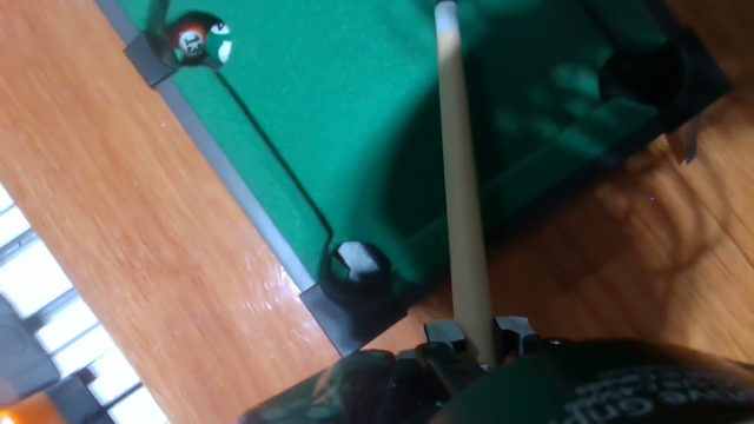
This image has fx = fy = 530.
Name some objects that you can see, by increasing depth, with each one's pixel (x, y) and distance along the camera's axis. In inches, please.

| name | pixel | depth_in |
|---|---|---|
| green mini pool table | [321, 119] | 10.9 |
| billiard ball | [190, 39] | 11.8 |
| billiard ball | [218, 47] | 11.8 |

